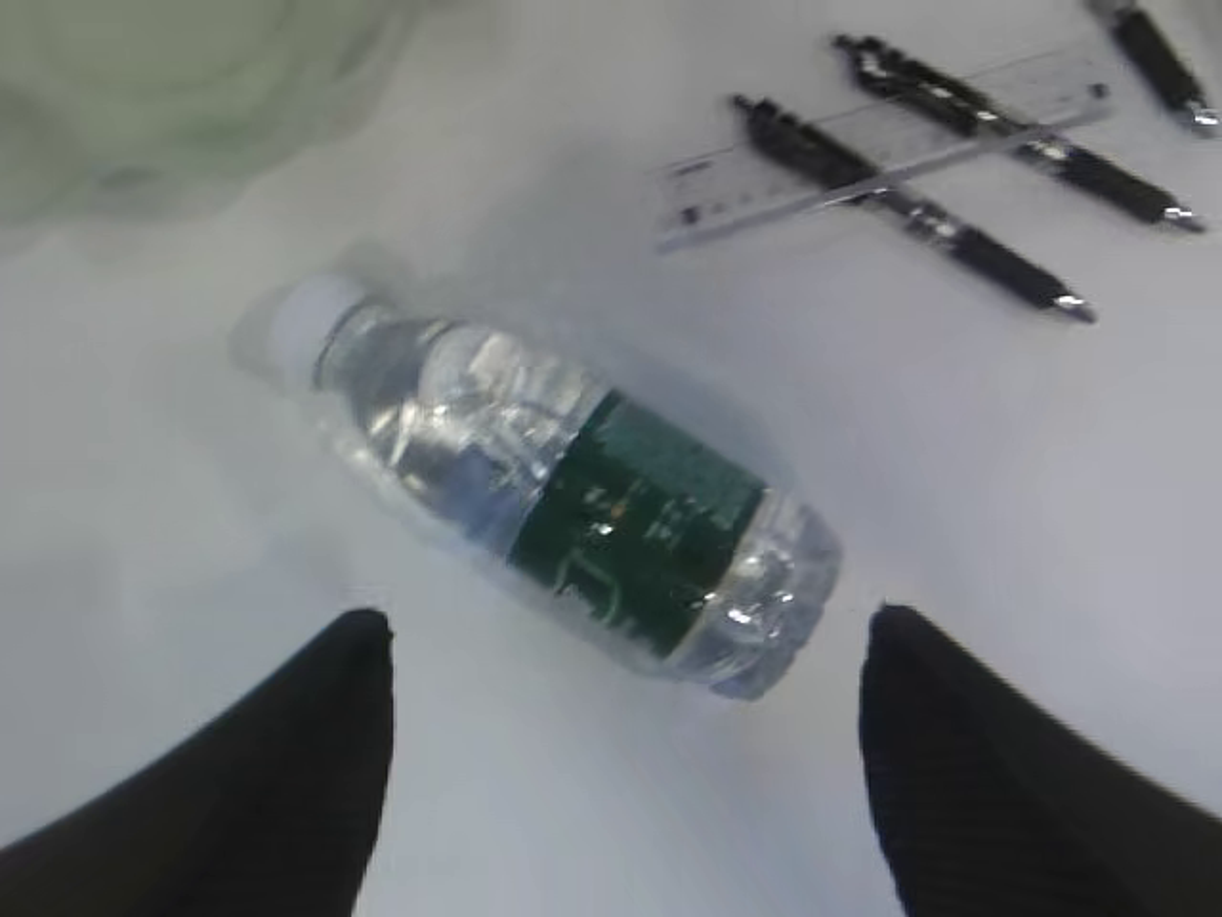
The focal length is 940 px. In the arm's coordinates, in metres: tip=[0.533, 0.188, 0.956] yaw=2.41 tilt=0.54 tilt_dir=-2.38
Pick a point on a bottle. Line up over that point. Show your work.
Bottle: at (690, 568)
Spot straight below the gripper: (594, 625)
Error right in the picture ~ 0.024 m
Error up in the picture ~ 0.016 m
Picture right, in the arm's axes = (cos(yaw), sin(yaw)) = (cos(2.41), sin(2.41)) = (-0.744, 0.668)
Picture up, in the arm's axes = (-sin(yaw), cos(yaw)) = (-0.668, -0.744)
Move = error right * picture right + error up * picture up = 0.024 * (-0.744, 0.668) + 0.016 * (-0.668, -0.744) = (-0.029, 0.004) m
Goal = tip + move = (0.533, 0.188) + (-0.029, 0.004) = (0.504, 0.192) m
Distance to move = sqrt((-0.029)**2 + 0.004**2) = 0.029 m
Lined up to begin with (within 0.02 m)? 0.029 >= 0.02, so no
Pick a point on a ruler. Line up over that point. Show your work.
Ruler: at (722, 191)
Spot straight below the gripper: (594, 625)
Error right in the picture ~ 0.042 m
Error up in the picture ~ 0.144 m
Picture right, in the arm's axes = (cos(yaw), sin(yaw)) = (cos(2.41), sin(2.41)) = (-0.744, 0.668)
Picture up, in the arm's axes = (-sin(yaw), cos(yaw)) = (-0.668, -0.744)
Move = error right * picture right + error up * picture up = 0.042 * (-0.744, 0.668) + 0.144 * (-0.668, -0.744) = (-0.127, -0.079) m
Goal = tip + move = (0.533, 0.188) + (-0.127, -0.079) = (0.406, 0.109) m
Distance to move = sqrt((-0.127)**2 + (-0.079)**2) = 0.150 m
Lined up to begin with (within 0.02 m)? 0.150 >= 0.02, so no
